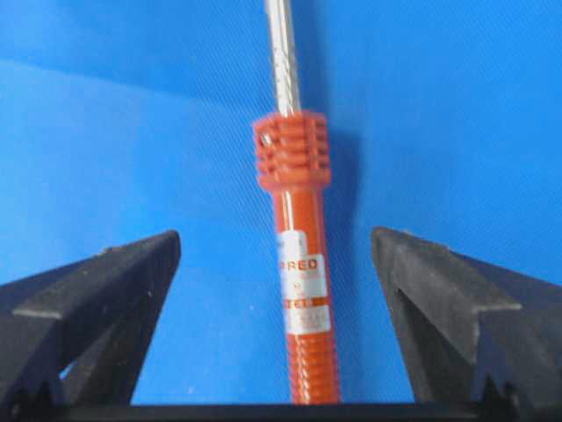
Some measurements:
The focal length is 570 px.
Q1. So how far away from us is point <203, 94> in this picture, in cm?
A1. Estimated at 20.0 cm.

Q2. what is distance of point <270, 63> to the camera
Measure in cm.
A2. Maybe 19.6 cm.

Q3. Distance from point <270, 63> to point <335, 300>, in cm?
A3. That's roughly 8.3 cm.

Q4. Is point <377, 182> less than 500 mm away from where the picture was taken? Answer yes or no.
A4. yes

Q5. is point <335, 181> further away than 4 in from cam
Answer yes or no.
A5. yes

